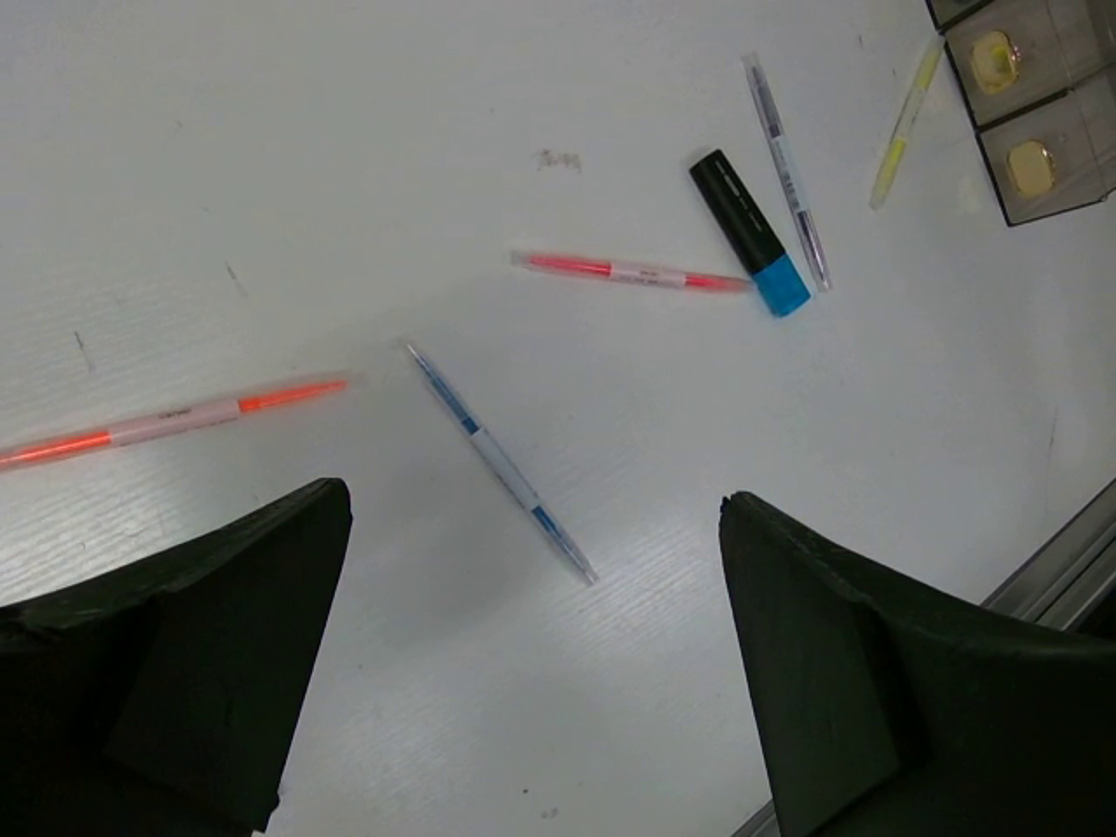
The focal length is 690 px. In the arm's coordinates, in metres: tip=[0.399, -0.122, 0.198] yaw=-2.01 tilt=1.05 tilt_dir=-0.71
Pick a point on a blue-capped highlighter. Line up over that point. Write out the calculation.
Blue-capped highlighter: at (754, 239)
Where the gripper would land: (380, 499)
Offset right in the picture ≈ 0.206 m
Offset up in the picture ≈ 0.153 m
Picture right, in the arm's axes = (cos(yaw), sin(yaw)) = (cos(-2.01), sin(-2.01)) = (-0.425, -0.905)
Picture up, in the arm's axes = (-sin(yaw), cos(yaw)) = (0.905, -0.425)
Move = offset right × picture right + offset up × picture up = 0.206 × (-0.425, -0.905) + 0.153 × (0.905, -0.425) = (0.051, -0.251) m
Target = tip + move = (0.399, -0.122) + (0.051, -0.251) = (0.450, -0.373) m
Distance to move = √(0.051² + (-0.251)²) = 0.256 m
Already lined up (within 0.02 m)? 0.256 ≥ 0.02, so no
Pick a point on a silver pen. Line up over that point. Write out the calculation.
Silver pen: at (757, 79)
Where the gripper would land: (380, 499)
Offset right in the picture ≈ 0.219 m
Offset up in the picture ≈ 0.262 m
Picture right, in the arm's axes = (cos(yaw), sin(yaw)) = (cos(-2.01), sin(-2.01)) = (-0.425, -0.905)
Picture up, in the arm's axes = (-sin(yaw), cos(yaw)) = (0.905, -0.425)
Move = offset right × picture right + offset up × picture up = 0.219 × (-0.425, -0.905) + 0.262 × (0.905, -0.425) = (0.144, -0.310) m
Target = tip + move = (0.399, -0.122) + (0.144, -0.310) = (0.543, -0.432) m
Distance to move = √(0.144² + (-0.310)²) = 0.342 m
Already lined up (within 0.02 m)? 0.342 ≥ 0.02, so no
